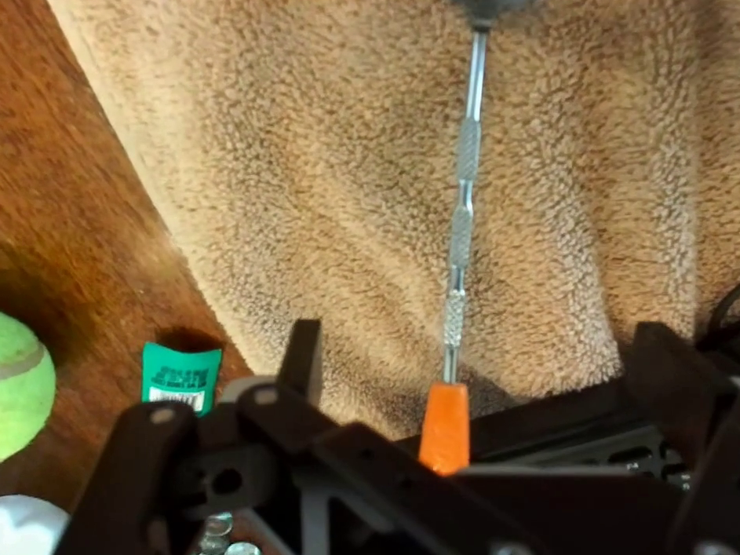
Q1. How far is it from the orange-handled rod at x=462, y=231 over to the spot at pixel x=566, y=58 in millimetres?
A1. 64

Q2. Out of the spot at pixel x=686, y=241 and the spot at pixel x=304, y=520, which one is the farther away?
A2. spot at pixel x=686, y=241

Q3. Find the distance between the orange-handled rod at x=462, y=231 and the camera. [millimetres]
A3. 205

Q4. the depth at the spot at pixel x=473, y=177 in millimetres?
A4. 197

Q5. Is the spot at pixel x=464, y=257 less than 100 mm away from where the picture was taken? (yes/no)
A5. No

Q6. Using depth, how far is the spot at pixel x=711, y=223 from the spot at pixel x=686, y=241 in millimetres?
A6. 12

